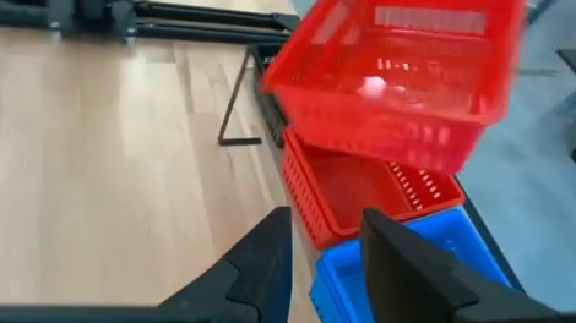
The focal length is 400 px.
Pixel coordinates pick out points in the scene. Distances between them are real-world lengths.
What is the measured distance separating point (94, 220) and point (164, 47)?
339 mm

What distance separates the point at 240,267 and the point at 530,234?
2.05 metres

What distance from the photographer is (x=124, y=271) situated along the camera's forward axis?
1.398 ft

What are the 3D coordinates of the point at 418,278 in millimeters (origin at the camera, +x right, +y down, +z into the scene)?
(23, 21, 71)

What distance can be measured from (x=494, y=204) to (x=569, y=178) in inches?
27.38

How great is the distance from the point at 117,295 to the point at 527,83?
298.2 centimetres

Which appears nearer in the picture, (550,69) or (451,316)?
(451,316)

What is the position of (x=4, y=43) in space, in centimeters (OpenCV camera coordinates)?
(-40.2, -16.8, 55.4)

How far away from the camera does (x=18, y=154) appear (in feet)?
1.53

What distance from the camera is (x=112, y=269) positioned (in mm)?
422

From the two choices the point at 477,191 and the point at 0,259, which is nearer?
the point at 0,259

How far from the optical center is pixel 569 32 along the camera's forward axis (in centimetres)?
338.4

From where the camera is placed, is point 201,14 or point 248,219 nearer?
point 248,219

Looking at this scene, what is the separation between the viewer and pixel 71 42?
0.60 metres

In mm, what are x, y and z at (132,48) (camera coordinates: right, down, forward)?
(-250, -183, 637)

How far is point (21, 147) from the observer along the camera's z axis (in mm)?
474

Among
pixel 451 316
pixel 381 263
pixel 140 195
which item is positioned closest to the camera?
pixel 451 316

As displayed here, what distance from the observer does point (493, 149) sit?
2.08 meters

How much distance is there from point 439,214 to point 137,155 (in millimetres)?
378

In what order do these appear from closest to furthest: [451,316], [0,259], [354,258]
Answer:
[451,316]
[354,258]
[0,259]

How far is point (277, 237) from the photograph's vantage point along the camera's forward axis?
0.09 metres

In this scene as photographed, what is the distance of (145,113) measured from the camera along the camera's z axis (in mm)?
571

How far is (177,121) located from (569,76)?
3.38 metres
